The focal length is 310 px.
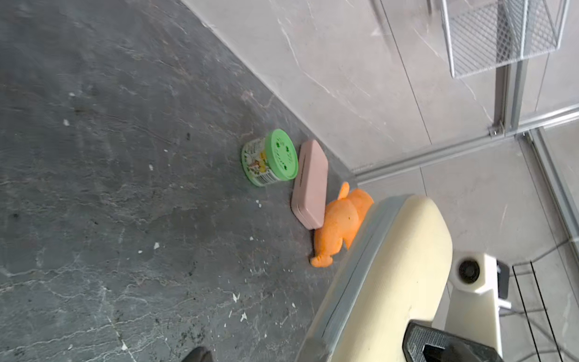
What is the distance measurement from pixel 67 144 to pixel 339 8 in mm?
380

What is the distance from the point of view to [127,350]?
255mm

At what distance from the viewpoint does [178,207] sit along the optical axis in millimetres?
333

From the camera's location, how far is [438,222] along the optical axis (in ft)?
0.66

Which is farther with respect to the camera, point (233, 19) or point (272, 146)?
point (233, 19)

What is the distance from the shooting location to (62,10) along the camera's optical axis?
28.9 cm

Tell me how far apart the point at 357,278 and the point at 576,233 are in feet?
2.41

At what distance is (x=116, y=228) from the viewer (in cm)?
27.4

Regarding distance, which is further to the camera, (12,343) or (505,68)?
(505,68)

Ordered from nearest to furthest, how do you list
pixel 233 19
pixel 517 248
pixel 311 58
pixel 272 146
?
1. pixel 272 146
2. pixel 233 19
3. pixel 311 58
4. pixel 517 248

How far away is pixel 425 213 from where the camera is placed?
0.20m

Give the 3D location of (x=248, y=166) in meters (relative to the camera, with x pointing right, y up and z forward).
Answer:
(-0.052, 0.018, 0.436)

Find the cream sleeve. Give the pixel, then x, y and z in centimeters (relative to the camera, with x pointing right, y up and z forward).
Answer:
(385, 323), at (5.2, -7.1, 16.2)

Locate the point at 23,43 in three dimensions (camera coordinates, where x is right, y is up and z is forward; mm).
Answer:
(-190, 93, 256)

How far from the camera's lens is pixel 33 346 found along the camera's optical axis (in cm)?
21.2

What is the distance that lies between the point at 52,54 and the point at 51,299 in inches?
6.82

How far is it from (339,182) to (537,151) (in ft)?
1.61

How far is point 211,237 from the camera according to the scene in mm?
361
